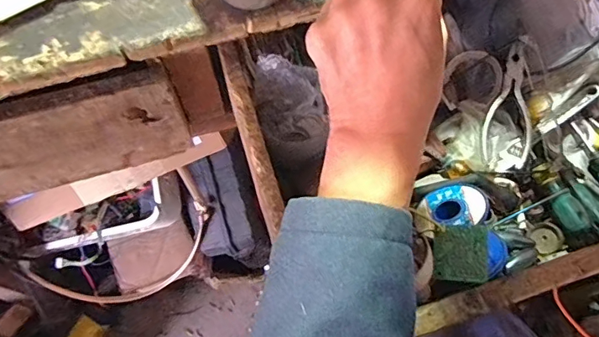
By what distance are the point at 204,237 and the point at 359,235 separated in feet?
1.921

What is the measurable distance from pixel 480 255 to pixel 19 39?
36.4 cm

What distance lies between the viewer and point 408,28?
10.92 inches

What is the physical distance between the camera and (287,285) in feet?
0.966

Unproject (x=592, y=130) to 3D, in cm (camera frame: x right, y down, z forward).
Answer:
(30.4, -4.0, 49.5)

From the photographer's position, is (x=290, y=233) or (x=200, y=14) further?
(x=200, y=14)

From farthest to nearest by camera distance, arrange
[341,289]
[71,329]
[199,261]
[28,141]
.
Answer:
[71,329] → [199,261] → [28,141] → [341,289]

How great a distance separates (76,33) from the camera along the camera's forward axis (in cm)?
32.5

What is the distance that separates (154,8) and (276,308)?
22.1 cm

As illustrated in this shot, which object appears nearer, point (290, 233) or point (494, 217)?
point (290, 233)

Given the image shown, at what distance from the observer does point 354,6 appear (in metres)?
0.279

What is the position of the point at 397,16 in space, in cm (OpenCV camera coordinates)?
(5.7, -8.8, 27.6)

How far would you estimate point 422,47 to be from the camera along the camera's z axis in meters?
0.283

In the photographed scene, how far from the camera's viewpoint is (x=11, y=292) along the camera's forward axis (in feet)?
2.668

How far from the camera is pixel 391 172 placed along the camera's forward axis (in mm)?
293

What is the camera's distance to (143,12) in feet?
1.098

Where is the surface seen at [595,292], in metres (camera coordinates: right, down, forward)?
(0.515, 0.216, 0.831)

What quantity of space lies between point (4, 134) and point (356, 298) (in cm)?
31.5

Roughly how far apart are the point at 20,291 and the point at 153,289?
220 millimetres

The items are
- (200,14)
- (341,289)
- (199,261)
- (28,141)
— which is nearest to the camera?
(341,289)

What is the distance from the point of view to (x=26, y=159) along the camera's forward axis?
0.433m

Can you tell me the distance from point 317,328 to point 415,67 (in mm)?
164

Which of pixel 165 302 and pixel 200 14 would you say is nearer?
pixel 200 14
